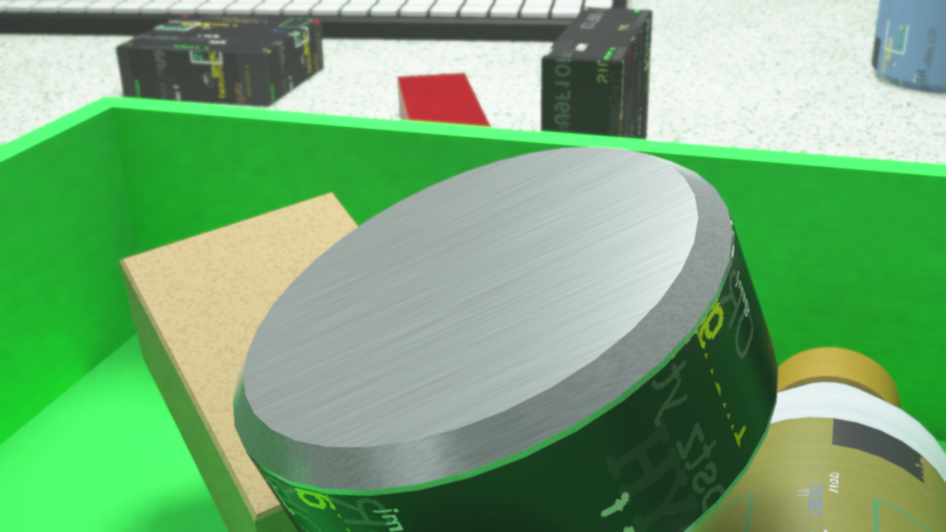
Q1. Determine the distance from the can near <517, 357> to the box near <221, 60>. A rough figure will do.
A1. ~45 centimetres.

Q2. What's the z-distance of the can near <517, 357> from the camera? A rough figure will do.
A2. ~15 centimetres.

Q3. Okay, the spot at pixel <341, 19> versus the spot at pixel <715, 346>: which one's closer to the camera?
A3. The spot at pixel <715, 346>.

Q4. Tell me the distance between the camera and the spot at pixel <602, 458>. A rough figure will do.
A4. ~15 centimetres.

